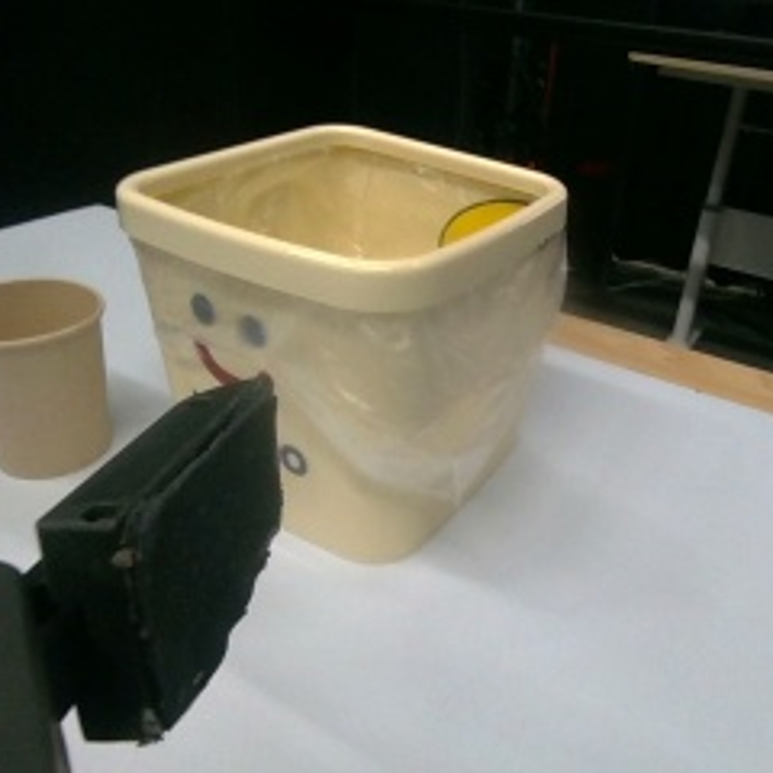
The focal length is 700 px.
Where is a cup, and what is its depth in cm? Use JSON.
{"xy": [24, 375], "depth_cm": 31.2}
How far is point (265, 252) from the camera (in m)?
0.248
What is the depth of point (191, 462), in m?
0.077
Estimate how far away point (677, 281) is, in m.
2.156
